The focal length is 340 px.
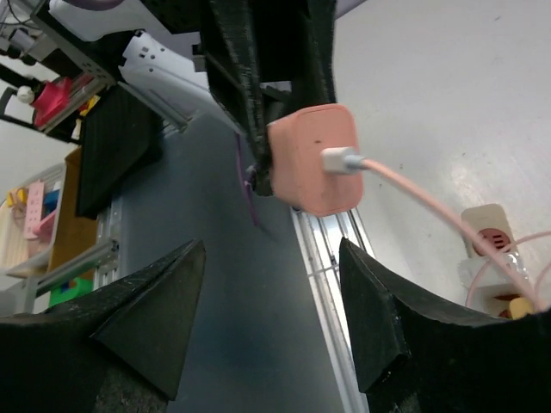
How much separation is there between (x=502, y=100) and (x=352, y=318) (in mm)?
490

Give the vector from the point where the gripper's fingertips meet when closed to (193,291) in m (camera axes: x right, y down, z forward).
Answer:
(-0.029, 0.015, -0.019)

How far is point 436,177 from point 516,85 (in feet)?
0.560

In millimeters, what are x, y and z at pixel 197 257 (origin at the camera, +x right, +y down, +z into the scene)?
(-34, 21, 138)

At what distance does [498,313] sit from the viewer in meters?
0.353

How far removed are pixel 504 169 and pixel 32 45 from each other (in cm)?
97.1

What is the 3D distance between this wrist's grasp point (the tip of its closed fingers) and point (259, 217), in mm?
447

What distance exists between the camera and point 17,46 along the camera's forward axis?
75.8 centimetres

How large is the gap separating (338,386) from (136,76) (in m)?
0.491

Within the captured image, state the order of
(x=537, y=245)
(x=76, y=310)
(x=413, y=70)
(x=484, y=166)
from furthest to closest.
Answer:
(x=413, y=70) > (x=484, y=166) > (x=537, y=245) > (x=76, y=310)

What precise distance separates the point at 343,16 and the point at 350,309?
2.381 feet

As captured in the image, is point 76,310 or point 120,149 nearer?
point 76,310

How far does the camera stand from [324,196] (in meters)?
0.132

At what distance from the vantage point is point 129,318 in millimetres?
79

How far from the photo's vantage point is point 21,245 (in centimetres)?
112.1

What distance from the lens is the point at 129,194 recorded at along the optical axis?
822 mm

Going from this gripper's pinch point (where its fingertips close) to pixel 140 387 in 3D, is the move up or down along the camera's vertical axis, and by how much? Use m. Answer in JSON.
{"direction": "down", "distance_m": 0.028}

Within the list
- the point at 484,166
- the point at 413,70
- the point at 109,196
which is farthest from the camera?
the point at 109,196

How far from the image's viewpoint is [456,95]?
1.658 feet

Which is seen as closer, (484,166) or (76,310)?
(76,310)

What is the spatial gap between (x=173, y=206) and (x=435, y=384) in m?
0.712

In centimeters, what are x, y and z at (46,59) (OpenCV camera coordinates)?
(-59.0, -36.4, 84.1)

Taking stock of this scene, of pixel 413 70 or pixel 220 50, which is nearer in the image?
pixel 220 50

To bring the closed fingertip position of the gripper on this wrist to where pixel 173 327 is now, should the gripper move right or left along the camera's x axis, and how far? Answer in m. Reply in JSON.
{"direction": "left", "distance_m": 0.030}

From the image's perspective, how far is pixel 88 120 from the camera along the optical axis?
3.518 ft

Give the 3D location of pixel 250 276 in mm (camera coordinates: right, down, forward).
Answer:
(-53, 118, 557)

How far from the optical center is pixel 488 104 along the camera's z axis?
0.476 metres
